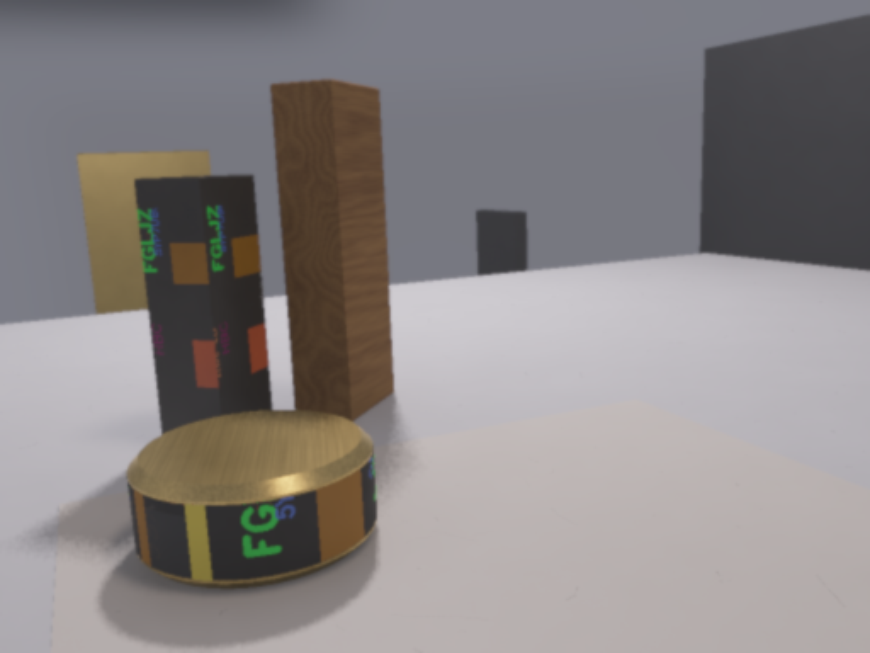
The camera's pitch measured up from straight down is 79 degrees.
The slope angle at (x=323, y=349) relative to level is 90 degrees.
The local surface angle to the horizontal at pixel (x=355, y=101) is 90 degrees.
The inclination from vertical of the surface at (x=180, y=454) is 90 degrees.
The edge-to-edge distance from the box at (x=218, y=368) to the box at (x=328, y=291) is 0.5 in.
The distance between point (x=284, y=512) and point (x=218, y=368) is 5.6 in.
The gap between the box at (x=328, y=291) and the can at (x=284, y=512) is 3.4 in.
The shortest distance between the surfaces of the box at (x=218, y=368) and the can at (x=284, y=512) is 2.2 in.
